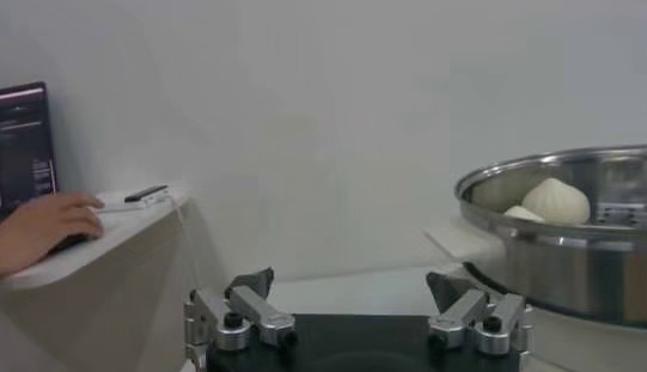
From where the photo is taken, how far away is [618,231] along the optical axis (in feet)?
0.889

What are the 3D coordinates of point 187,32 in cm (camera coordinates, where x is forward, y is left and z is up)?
(70.1, 24.2, 27.2)

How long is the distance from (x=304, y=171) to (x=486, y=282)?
42.6 cm

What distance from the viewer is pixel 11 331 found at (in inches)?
35.56

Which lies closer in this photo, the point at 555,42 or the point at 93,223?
the point at 93,223

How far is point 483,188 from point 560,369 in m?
0.203

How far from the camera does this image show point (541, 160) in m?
0.476

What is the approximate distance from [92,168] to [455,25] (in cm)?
72.3

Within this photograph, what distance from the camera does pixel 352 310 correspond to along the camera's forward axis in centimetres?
63.7

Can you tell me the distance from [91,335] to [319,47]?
30.92 inches

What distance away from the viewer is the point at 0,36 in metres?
0.747

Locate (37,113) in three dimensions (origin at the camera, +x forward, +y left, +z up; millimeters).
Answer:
(740, 531, 135)

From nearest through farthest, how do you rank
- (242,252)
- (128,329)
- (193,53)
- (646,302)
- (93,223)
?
(646,302) → (93,223) → (193,53) → (242,252) → (128,329)

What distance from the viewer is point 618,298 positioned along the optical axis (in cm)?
28.0

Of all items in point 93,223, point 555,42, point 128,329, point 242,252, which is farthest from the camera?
point 128,329

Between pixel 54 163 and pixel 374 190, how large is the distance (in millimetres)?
600

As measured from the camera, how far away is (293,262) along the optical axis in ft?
2.531

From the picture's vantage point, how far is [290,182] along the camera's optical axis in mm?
736

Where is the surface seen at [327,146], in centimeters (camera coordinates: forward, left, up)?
(71.4, -0.7, 7.1)

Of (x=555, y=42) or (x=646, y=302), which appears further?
(x=555, y=42)

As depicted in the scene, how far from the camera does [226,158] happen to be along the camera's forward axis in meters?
0.741

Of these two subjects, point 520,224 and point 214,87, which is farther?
point 214,87

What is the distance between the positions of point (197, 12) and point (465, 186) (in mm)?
548
